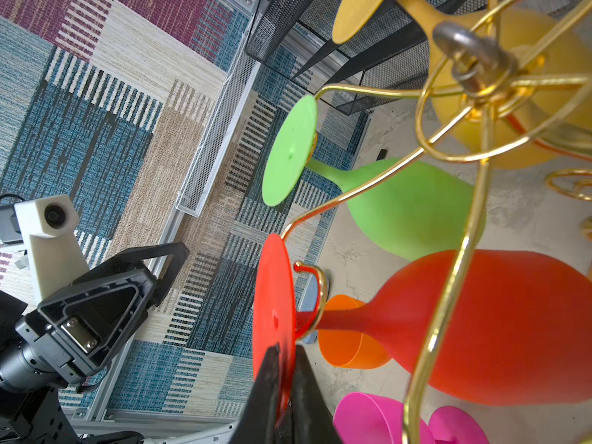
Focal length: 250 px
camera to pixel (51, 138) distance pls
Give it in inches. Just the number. 19.6
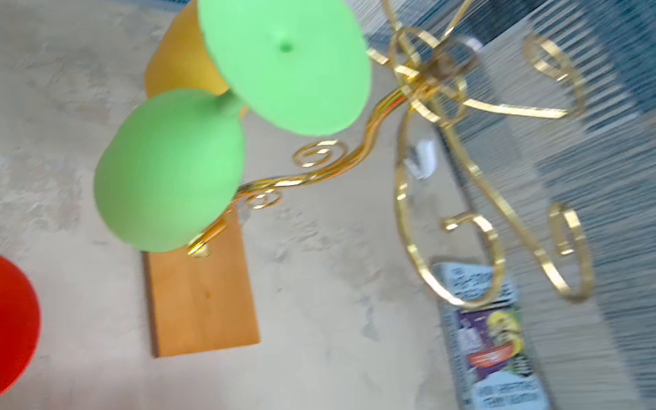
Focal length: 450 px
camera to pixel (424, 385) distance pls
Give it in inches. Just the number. 26.1
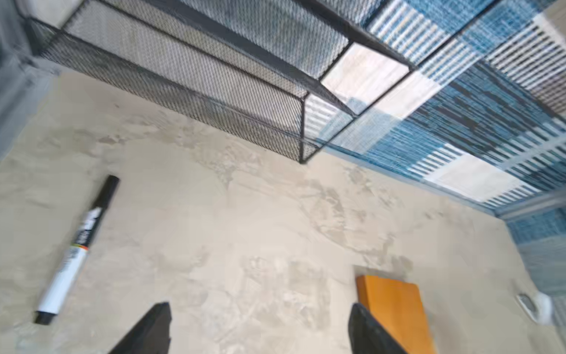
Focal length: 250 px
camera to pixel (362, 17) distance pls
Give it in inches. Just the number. 14.1
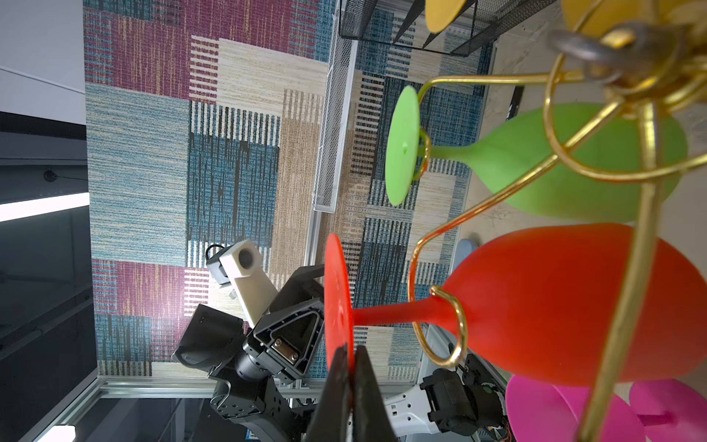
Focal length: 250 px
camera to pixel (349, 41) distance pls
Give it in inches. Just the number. 22.2
